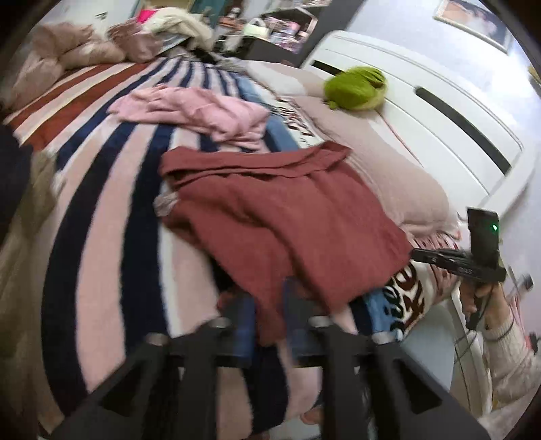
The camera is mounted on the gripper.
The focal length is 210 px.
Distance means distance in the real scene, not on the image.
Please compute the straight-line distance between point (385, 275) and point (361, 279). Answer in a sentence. The distance separating point (385, 275) and point (361, 279) is roughly 6.1 cm.
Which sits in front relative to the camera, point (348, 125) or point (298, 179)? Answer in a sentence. From the camera's viewpoint, the closer of point (348, 125) and point (298, 179) is point (298, 179).
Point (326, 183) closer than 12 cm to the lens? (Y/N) N
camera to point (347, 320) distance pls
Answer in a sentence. Along the camera's viewing axis, point (347, 320) is 17.7 cm out.
